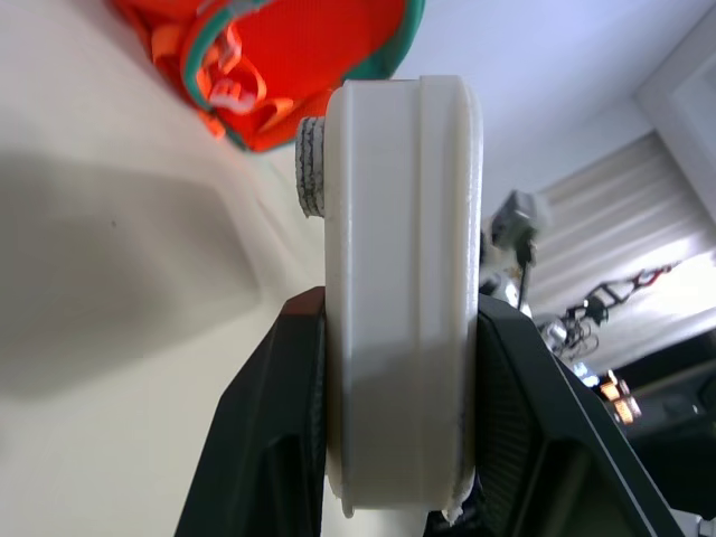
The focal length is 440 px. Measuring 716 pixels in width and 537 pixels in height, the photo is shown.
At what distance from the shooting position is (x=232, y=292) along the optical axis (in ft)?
0.808

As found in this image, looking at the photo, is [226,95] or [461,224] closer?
[461,224]

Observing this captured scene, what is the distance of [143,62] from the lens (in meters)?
0.266

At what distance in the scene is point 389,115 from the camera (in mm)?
76

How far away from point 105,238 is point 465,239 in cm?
16.7

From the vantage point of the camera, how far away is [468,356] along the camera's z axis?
2.89 inches

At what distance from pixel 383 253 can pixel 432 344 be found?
0.057 feet

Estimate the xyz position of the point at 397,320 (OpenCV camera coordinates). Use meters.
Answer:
(0.007, 0.009, 0.073)

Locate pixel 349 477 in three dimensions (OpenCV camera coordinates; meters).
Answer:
(-0.001, 0.036, 0.076)

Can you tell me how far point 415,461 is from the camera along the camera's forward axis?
2.98 inches

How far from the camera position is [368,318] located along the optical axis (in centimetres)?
7.3

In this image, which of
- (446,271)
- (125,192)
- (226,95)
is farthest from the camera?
(226,95)

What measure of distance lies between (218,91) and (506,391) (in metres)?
0.326

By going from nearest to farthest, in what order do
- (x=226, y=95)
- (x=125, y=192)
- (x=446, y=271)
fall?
1. (x=446, y=271)
2. (x=125, y=192)
3. (x=226, y=95)

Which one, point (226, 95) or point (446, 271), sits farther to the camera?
point (226, 95)

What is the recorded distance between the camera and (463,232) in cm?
7.3

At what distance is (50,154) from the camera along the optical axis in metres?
0.177

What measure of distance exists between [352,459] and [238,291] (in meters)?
0.192

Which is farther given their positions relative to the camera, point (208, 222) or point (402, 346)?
point (208, 222)

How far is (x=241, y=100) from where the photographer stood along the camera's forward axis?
34.7cm

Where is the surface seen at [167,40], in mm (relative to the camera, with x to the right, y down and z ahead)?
(-127, -155, 289)

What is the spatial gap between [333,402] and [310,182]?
4.2 cm
